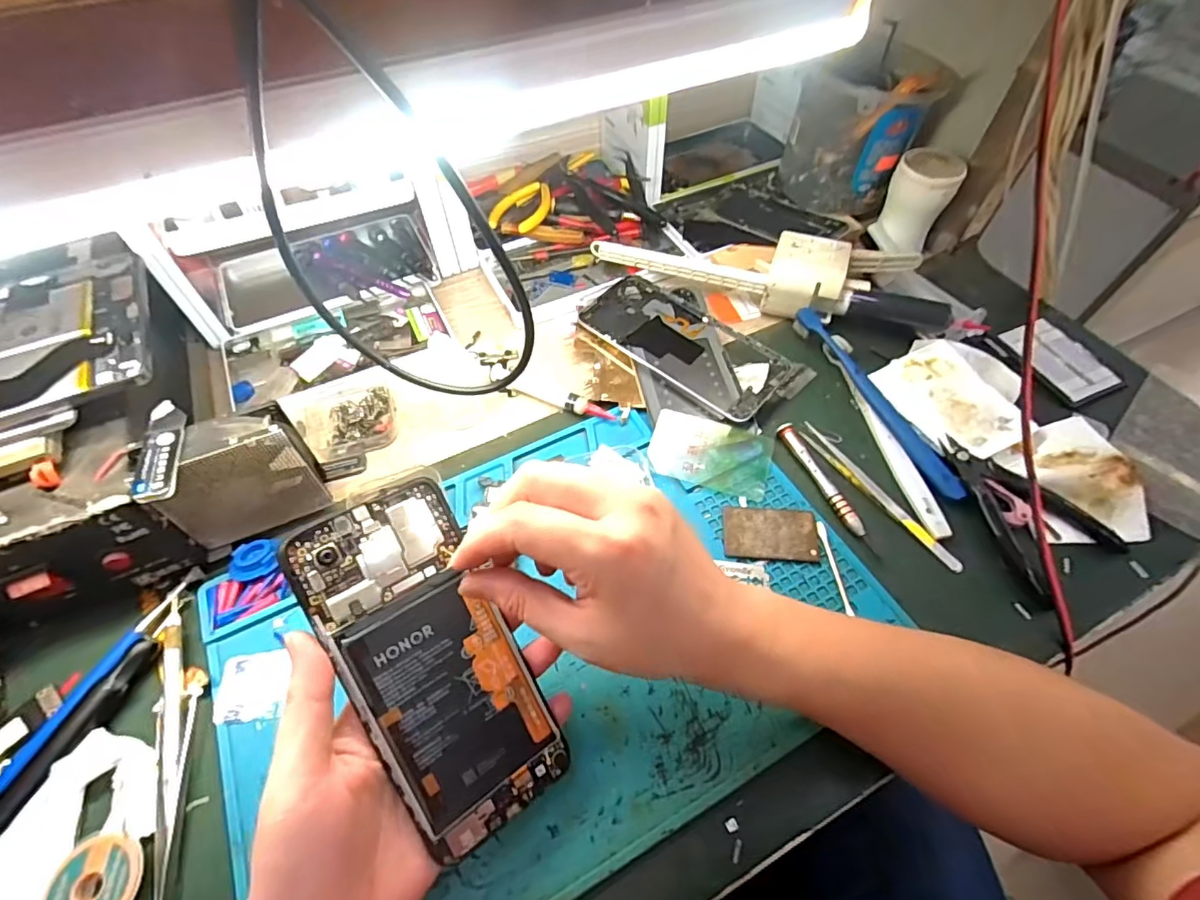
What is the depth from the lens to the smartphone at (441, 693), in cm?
25.9
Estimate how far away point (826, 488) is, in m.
0.382
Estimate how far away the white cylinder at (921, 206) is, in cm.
50.1
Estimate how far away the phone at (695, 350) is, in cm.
45.5
